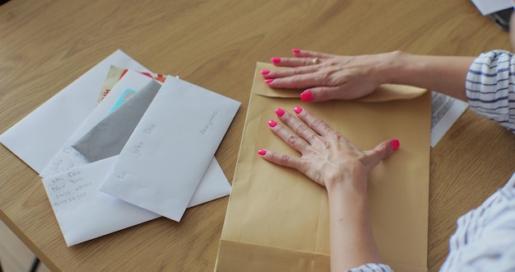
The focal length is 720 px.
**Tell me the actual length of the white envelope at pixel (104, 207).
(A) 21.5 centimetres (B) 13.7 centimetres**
A

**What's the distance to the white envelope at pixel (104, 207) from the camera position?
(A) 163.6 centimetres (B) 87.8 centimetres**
B

